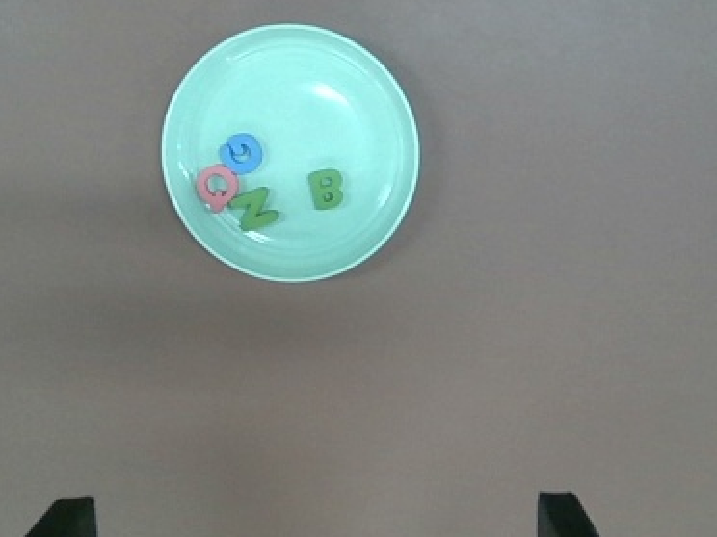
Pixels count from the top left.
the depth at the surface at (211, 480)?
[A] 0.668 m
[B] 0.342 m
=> A
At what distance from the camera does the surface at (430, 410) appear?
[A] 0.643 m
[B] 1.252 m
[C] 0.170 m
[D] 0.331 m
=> A
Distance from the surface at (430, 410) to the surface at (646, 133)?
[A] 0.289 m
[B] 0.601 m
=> A
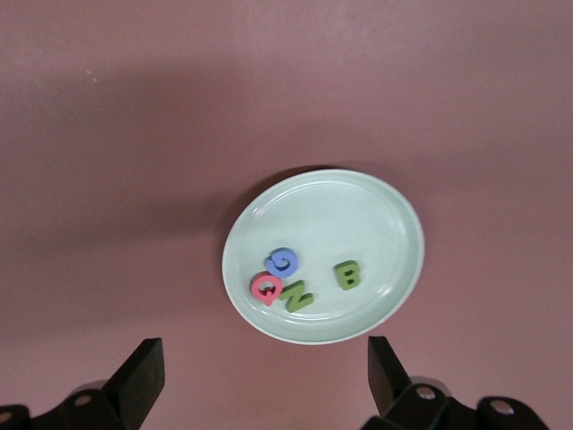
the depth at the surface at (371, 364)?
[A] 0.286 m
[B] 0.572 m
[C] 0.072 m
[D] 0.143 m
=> D
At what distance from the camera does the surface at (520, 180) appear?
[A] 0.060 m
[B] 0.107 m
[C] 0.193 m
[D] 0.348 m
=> D
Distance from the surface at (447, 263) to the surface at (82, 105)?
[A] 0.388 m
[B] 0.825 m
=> A
